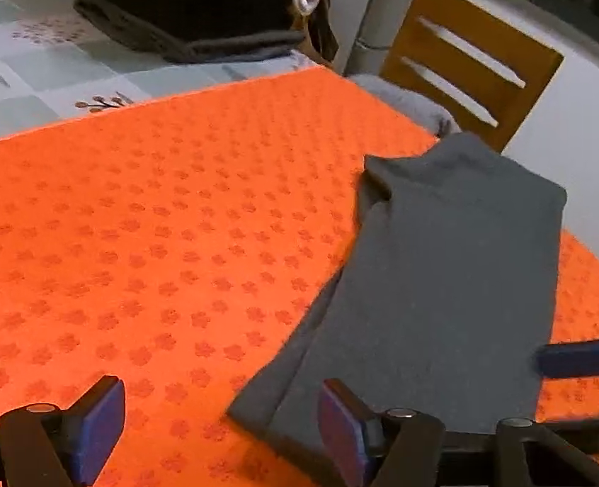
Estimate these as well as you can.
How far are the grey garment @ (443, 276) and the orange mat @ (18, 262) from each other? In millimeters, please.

roughly 298 mm

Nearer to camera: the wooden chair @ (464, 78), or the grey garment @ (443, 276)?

the grey garment

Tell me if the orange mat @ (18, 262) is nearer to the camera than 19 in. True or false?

true

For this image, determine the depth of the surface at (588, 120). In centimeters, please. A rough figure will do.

roughly 160 cm

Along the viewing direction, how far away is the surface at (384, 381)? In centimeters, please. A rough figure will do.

roughly 30 cm

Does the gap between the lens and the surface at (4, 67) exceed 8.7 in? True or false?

true

